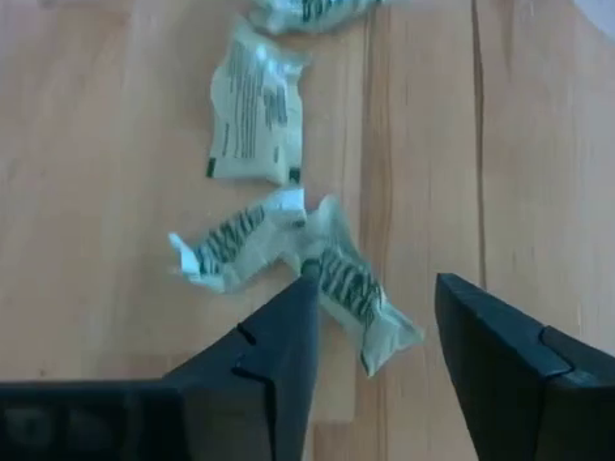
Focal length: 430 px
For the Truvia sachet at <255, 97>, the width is 3.0 cm.
